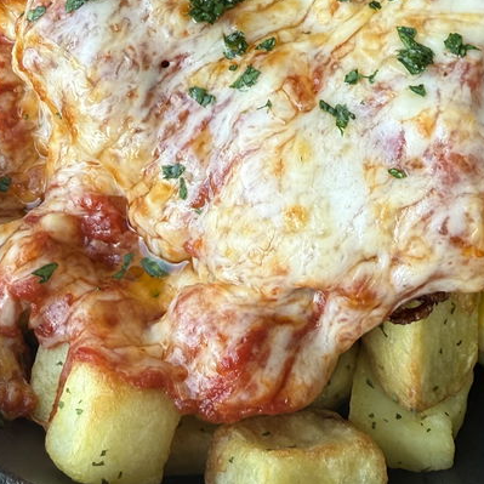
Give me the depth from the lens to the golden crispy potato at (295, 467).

0.465 metres

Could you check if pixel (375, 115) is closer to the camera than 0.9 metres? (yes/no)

yes

